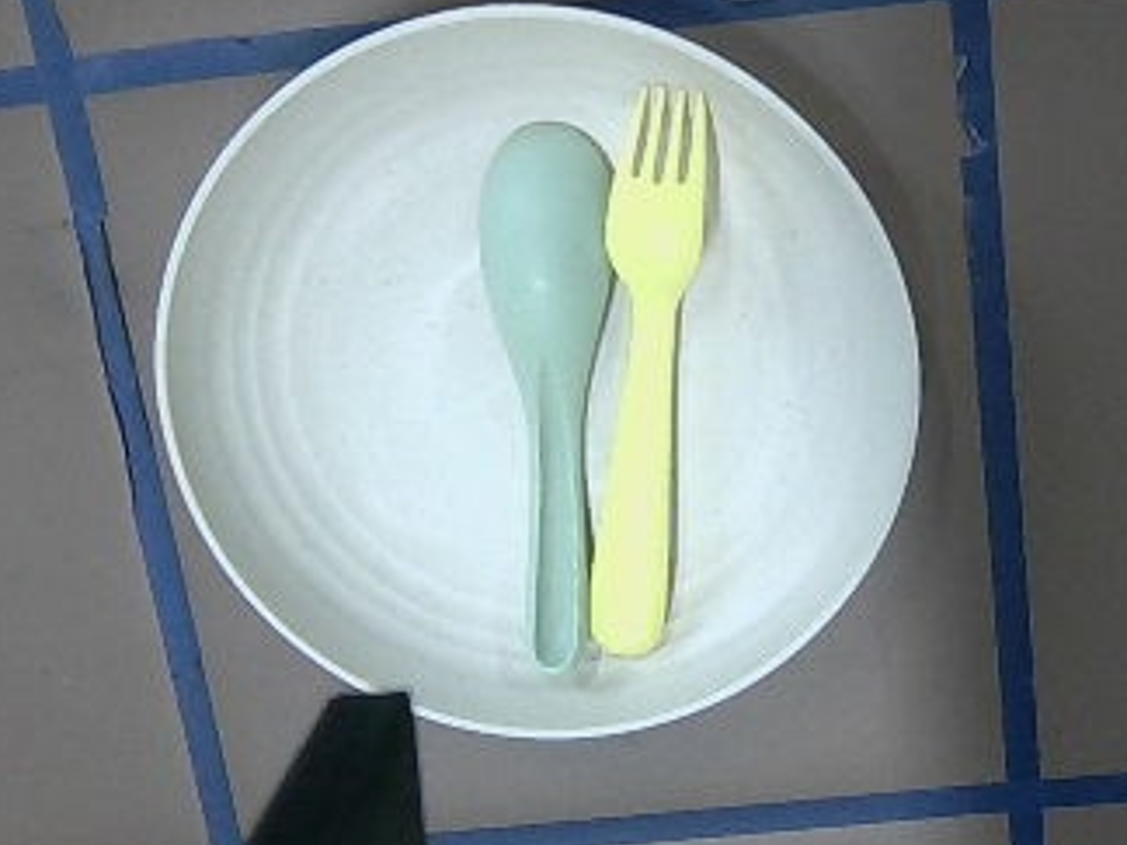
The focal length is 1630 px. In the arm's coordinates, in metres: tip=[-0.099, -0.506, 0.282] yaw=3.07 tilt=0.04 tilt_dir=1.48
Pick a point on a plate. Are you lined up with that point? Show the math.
Plate: pixel (346, 436)
Where the gripper would land: (854, 233)
Error right in the image ≈ -0.141 m
Error up in the image ≈ -0.057 m
Image right, in the arm's axes = (cos(yaw), sin(yaw)) = (cos(3.07), sin(3.07)) = (-0.997, 0.072)
Image up, in the arm's axes = (-sin(yaw), cos(yaw)) = (-0.072, -0.997)
Move = error right · image right + error up · image up = -0.141 · (-0.997, 0.072) + (-0.057) · (-0.072, -0.997) = (0.145, 0.047) m
Goal = tip + move = (-0.099, -0.506) + (0.145, 0.047) = (0.046, -0.459) m
Length of the move = √(0.145² + 0.047²) = 0.152 m
Lined up (within 0.02 m)? 0.152 ≥ 0.02, so no
